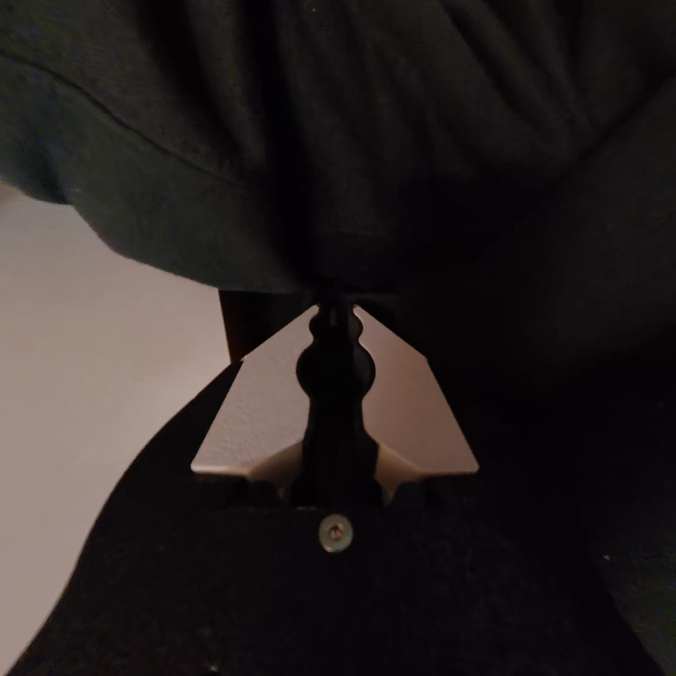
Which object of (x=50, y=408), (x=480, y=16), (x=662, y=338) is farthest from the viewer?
(x=50, y=408)

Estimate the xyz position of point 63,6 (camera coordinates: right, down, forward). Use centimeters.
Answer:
(-4.9, -5.8, 5.0)

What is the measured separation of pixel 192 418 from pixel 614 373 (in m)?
0.104

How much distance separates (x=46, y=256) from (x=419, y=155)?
0.152 m

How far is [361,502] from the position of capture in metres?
0.111

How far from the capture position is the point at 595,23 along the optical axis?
0.253ft

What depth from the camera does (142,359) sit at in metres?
0.119

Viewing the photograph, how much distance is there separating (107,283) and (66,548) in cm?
11.1

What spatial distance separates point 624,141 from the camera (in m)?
0.069

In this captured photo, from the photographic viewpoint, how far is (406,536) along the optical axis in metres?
0.049

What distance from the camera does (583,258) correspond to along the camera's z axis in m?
0.069

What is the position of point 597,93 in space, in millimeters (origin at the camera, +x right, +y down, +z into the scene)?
(74, -70, 81)

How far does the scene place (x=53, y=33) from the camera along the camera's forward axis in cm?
5.2

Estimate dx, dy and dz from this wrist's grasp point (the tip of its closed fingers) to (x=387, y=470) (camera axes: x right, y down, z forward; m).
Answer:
(0.012, 0.047, -0.083)

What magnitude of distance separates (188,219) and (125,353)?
0.076 metres

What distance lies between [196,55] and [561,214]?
0.312 feet

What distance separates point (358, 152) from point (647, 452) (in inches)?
4.19

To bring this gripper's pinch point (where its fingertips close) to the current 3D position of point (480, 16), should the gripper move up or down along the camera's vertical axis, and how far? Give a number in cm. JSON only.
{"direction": "up", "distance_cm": 7.9}

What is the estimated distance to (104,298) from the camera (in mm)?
119

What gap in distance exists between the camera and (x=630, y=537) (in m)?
0.061

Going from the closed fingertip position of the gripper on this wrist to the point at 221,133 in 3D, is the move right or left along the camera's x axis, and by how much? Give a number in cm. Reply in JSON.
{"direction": "left", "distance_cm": 2.7}

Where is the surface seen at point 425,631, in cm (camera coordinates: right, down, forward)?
(1.2, 4.1, 4.0)

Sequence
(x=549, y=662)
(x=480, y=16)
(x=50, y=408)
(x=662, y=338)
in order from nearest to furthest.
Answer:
(x=549, y=662)
(x=662, y=338)
(x=480, y=16)
(x=50, y=408)

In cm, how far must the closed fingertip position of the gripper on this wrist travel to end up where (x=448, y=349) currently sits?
6.4

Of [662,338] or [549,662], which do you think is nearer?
[549,662]

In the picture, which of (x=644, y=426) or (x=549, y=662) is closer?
(x=549, y=662)
